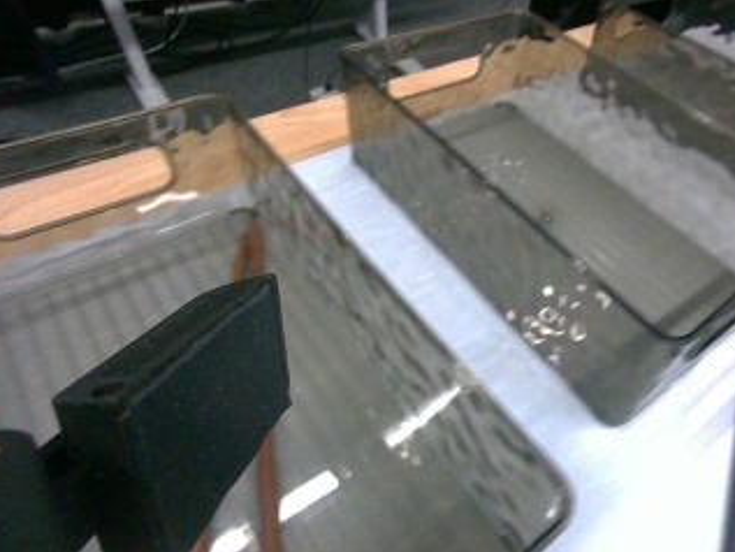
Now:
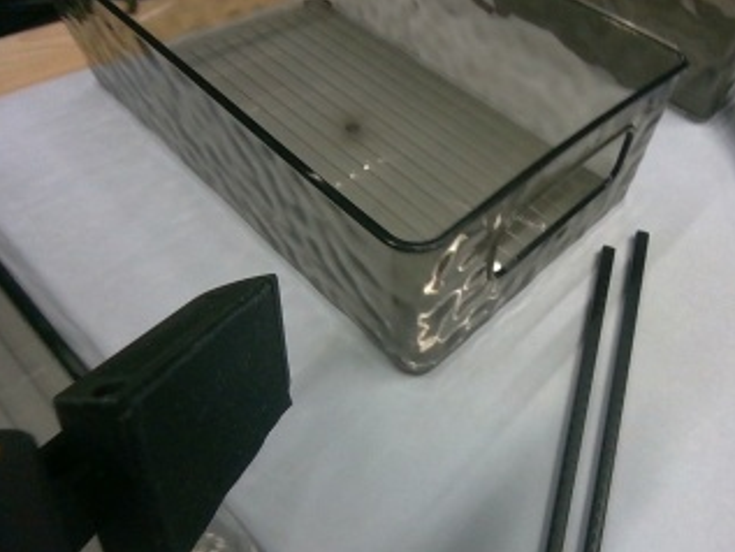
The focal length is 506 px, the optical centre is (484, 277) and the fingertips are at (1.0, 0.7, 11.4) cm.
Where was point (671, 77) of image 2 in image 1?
out of view
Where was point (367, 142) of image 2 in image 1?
[557, 229]
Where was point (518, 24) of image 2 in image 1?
[694, 154]
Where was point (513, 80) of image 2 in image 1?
[679, 194]
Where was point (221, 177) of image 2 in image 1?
[467, 249]
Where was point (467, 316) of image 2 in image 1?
[661, 387]
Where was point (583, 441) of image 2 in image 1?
out of view
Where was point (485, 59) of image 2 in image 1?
[656, 174]
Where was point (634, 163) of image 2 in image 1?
out of view
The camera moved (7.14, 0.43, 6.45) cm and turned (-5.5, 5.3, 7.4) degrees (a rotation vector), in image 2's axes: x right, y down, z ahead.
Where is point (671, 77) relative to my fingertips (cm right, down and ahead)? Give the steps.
Same point in image 1: out of view, so can't triangulate
Depth ≈ 19.2 cm
Right of the camera = (x − centre x) × depth / focal length = (671 − 484) × 19.2 / 506 = 7.1 cm
Down from the camera = (y − centre y) × depth / focal length = (77 − 277) × 19.2 / 506 = -7.6 cm
Offset = (right, down, depth) − fingertips = (7.1, -7.6, 19.2) − (1.0, 0.7, 11.4) = (6.1, -8.3, 7.8) cm
Between the fingers? no
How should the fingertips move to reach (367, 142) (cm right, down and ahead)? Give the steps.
Same point in image 1: (557, 229)
Lens distortion: small
Corrected for the turn = (557, 229) rotated by (5.5, -5.3, -7.4) degrees = (501, 174)
Parallax in x = 501 − 367 = 134 px
Pixels from centre = 501 − 484 = 17 px
Depth = (focal length × move right − pixels from centre × move ahead) / parallax = (506 × 7.14 − 17 × 6.45) / 134 = (3612.84 − 109.65) / 134 = 3503.19 / 134 = 26.1 cm
Right of the camera = (x − centre x) × depth / focal length = (367 − 484) × 26.1 / 506 = -6.0 cm
Down from the camera = (y − centre y) × depth / focal length = (142 − 277) × 26.1 / 506 = -7.0 cm
Offset = (right, down, depth) − fingertips = (-6.0, -7.0, 26.1) − (1.0, 0.7, 11.4) = (-7.0, -7.7, 14.7) cm
Between the fingers? no
